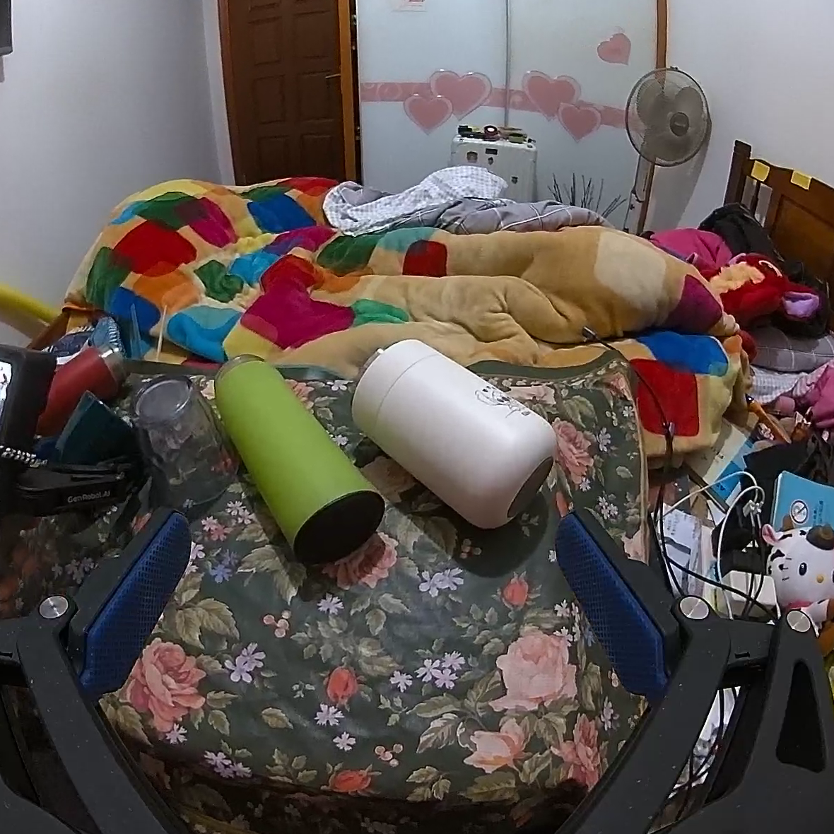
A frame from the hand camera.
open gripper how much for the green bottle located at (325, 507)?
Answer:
About 6cm, judging by the image.
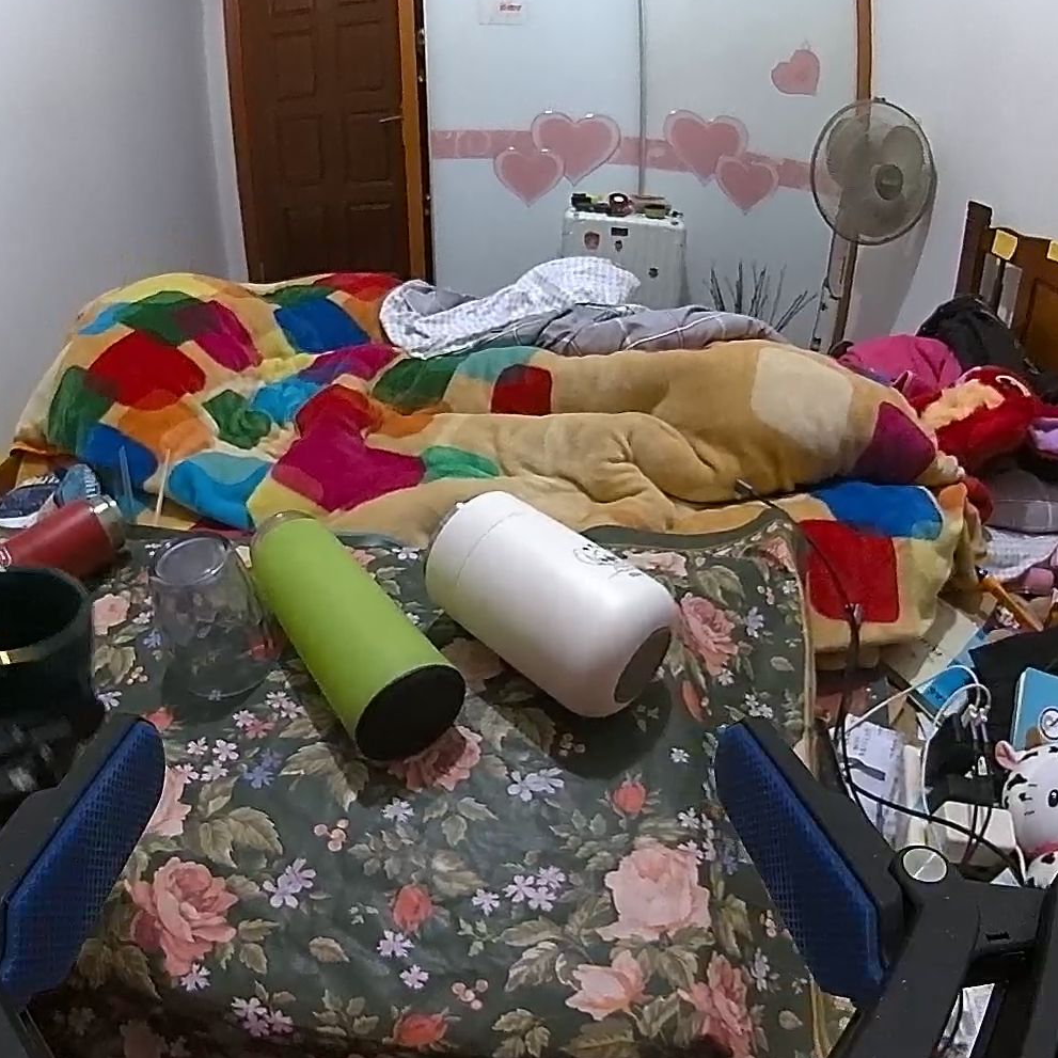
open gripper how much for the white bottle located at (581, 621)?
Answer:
About 8cm, judging by the image.
